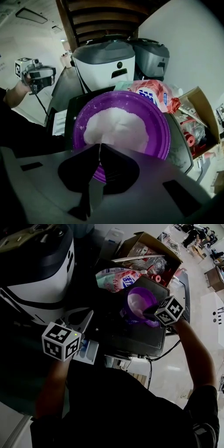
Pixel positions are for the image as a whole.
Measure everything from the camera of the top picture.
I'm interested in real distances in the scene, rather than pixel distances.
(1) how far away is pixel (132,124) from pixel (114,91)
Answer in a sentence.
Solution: The direct distance between pixel (114,91) and pixel (132,124) works out to 100 millimeters.
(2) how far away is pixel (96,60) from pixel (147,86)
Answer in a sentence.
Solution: The direct distance between pixel (147,86) and pixel (96,60) works out to 363 millimeters.
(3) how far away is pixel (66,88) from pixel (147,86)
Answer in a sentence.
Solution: The direct distance between pixel (147,86) and pixel (66,88) works out to 2452 millimeters.
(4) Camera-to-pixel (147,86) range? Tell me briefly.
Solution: The camera is separated from pixel (147,86) by 206 millimeters.
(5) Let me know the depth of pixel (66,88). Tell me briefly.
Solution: Pixel (66,88) appears at a camera distance of 1844 millimeters.
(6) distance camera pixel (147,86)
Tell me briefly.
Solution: The camera is separated from pixel (147,86) by 206 millimeters.
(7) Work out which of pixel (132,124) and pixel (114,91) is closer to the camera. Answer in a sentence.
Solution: From the camera's viewpoint, the closer of pixel (132,124) and pixel (114,91) is pixel (114,91).
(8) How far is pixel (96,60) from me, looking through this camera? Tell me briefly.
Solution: Along the camera's viewing axis, pixel (96,60) is 355 millimeters out.
